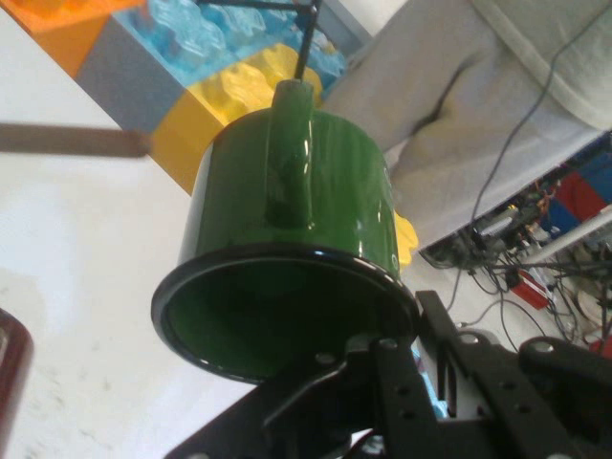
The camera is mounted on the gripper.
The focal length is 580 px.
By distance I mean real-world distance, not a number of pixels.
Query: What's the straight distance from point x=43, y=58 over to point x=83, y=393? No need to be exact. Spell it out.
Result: three hundred thirty-seven millimetres
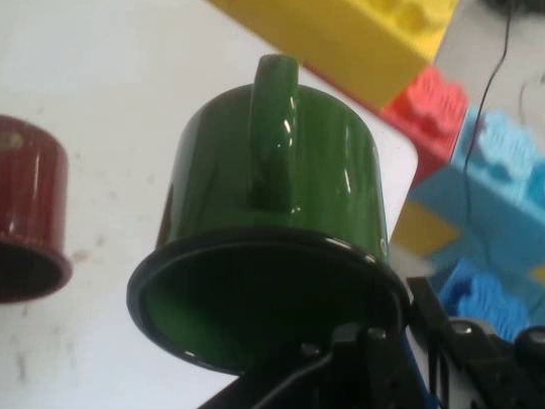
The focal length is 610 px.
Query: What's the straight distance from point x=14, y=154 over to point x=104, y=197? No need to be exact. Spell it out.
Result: one hundred forty-two millimetres
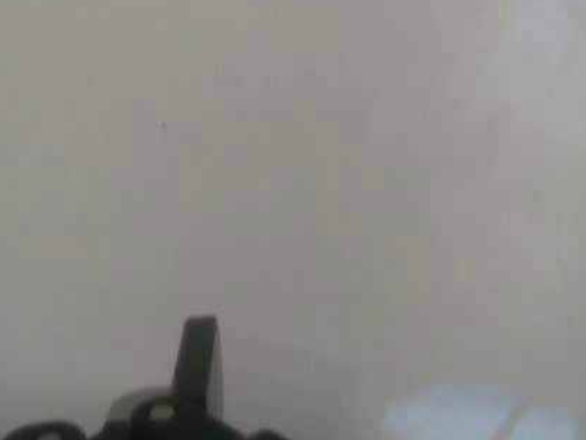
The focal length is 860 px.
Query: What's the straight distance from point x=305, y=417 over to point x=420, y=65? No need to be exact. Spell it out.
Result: one hundred fifty-five millimetres
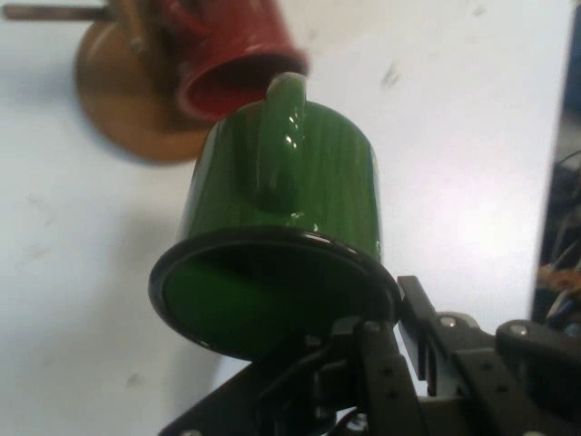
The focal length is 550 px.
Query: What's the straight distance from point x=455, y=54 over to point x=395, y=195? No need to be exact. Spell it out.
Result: one hundred thirty-seven millimetres
